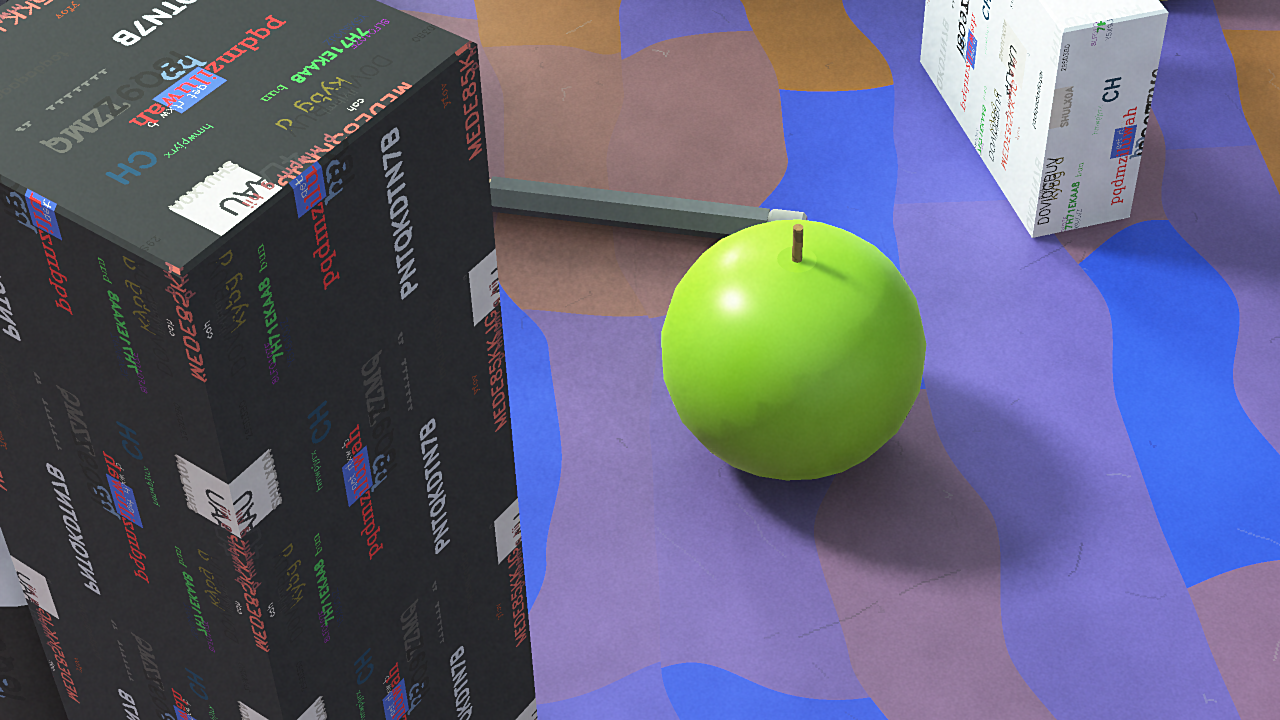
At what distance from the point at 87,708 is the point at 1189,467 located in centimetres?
27.7

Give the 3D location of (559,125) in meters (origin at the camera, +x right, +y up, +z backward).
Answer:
(-0.024, 0.071, -0.640)

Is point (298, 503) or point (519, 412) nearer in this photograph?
point (298, 503)

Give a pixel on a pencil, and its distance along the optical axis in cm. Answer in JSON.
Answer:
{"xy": [628, 209], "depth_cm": 59.9}

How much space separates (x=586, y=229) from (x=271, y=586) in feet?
0.881

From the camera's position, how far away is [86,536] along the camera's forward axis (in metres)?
0.377

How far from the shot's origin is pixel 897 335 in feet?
1.652

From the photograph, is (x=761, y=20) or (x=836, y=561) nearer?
(x=836, y=561)

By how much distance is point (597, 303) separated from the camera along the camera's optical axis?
1.914 feet

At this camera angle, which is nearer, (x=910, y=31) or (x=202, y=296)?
(x=202, y=296)

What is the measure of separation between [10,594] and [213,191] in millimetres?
151

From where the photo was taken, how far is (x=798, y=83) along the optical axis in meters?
0.652

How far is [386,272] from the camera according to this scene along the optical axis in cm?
34.2

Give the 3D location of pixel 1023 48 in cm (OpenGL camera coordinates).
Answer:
(10.4, 8.5, -57.6)

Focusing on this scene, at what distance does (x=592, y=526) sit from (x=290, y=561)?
179mm

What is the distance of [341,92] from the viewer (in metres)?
0.327

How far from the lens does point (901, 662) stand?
49.4 centimetres

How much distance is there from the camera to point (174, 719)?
40.5 centimetres
